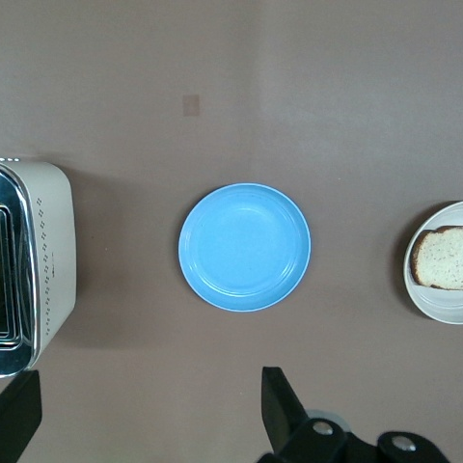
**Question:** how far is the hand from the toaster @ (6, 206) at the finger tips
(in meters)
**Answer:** Around 0.295 m.

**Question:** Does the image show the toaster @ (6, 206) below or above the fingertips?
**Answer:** Above.

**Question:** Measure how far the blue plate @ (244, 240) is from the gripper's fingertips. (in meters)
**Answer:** Around 0.429 m.

